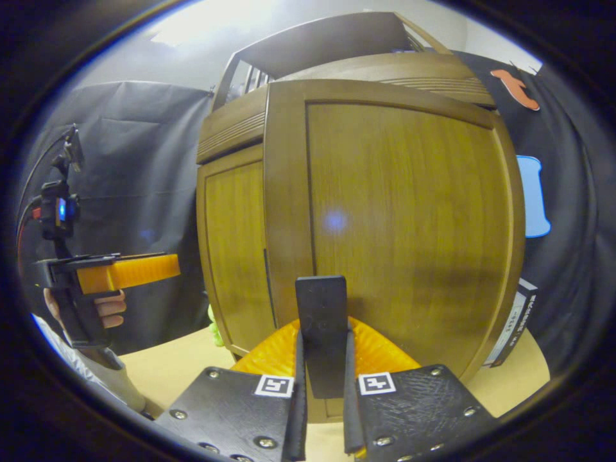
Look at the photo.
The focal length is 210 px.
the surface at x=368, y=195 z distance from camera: 6.6in
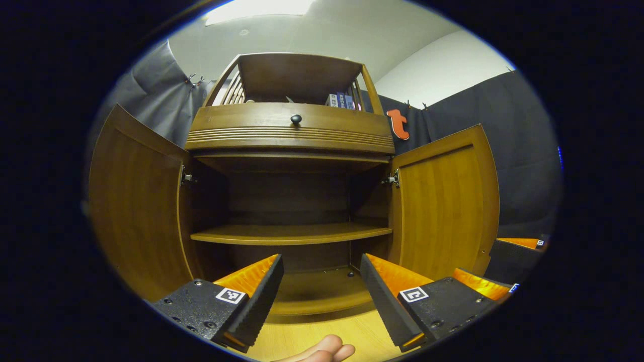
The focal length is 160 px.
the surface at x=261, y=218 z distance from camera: 25.6in
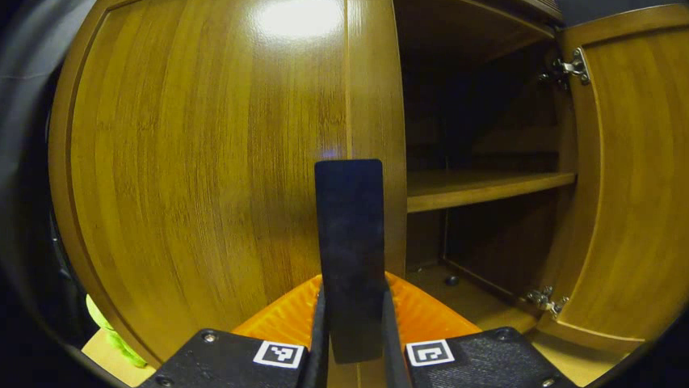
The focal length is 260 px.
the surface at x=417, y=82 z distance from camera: 19.6in
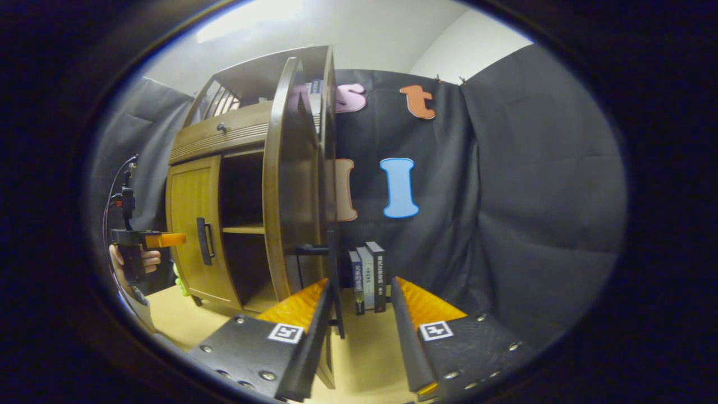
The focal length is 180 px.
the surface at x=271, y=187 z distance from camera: 4.0in
